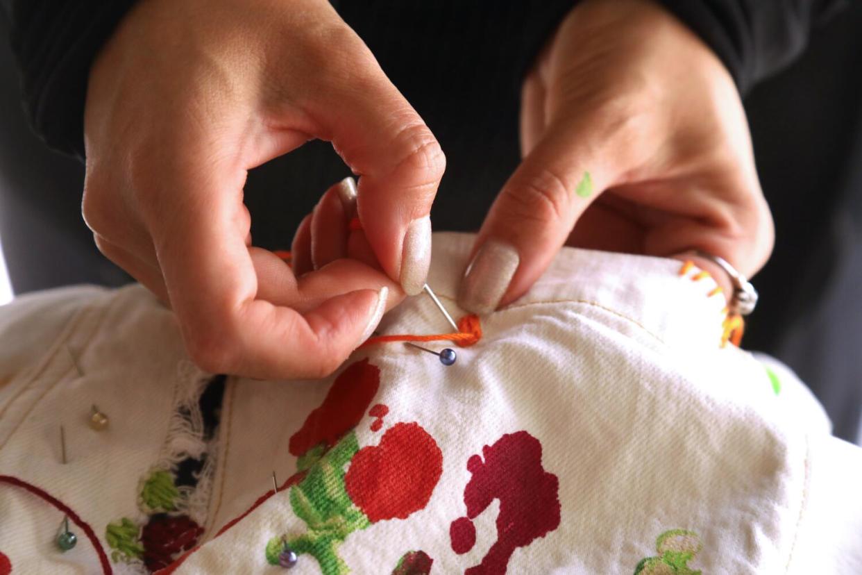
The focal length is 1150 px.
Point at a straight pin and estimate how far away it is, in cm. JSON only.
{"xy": [64, 534], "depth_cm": 23.8}
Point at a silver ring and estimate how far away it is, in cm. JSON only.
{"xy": [740, 286], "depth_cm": 31.4}
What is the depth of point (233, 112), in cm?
23.4
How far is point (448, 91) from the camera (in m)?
0.388
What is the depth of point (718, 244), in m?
0.332
